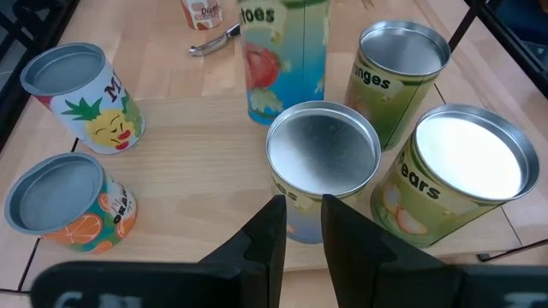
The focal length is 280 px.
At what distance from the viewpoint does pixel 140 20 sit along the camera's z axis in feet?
1.61

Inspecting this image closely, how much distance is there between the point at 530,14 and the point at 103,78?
113.1 cm

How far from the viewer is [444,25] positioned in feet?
1.51

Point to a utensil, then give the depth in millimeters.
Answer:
(210, 46), 433 millimeters

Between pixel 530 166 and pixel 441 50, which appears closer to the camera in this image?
pixel 530 166

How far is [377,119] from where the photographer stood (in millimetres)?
243

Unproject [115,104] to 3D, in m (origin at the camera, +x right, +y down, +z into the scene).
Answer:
(-0.148, -0.048, 0.252)

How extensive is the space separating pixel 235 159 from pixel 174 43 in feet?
0.94

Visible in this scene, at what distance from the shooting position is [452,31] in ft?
1.48

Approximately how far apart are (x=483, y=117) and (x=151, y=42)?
470 mm

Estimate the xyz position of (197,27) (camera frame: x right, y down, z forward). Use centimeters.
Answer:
(-13.5, -22.1, 47.0)

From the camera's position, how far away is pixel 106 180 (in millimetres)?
211

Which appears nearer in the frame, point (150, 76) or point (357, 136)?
point (357, 136)

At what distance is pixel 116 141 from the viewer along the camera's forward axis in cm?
27.6

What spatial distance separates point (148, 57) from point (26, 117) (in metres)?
0.18

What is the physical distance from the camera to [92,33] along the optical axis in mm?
470

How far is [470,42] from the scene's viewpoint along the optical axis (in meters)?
0.43

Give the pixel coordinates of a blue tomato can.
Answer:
(283,60)

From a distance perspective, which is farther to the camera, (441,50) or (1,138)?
(1,138)
